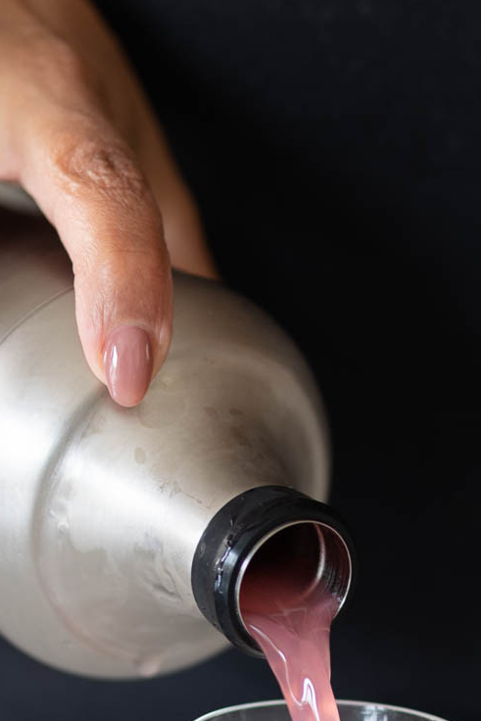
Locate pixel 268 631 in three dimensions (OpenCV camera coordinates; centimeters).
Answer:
(1, 9, 55)

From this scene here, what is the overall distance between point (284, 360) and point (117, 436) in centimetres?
9

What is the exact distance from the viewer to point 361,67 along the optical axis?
80 cm

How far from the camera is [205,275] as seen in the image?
27.5 inches

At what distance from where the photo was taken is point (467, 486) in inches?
32.8

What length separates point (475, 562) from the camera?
834mm

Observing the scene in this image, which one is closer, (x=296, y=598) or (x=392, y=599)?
(x=296, y=598)

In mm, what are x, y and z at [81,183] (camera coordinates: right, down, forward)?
(-58, -64, 636)

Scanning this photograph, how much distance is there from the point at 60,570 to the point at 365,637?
0.99 ft

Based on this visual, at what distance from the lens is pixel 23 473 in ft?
1.91

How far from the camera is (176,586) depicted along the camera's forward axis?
0.56 m

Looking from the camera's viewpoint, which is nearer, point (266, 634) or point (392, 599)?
point (266, 634)

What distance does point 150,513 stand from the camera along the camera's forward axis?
0.56 m

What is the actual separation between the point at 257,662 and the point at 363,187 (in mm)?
235

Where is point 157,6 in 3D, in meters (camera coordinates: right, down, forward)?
(-0.04, -0.17, 0.83)

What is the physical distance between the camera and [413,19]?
0.79m

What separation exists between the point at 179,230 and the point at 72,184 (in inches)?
4.3

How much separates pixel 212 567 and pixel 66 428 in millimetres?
98

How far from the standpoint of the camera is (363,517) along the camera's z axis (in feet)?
2.78

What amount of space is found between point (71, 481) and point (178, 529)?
0.05m
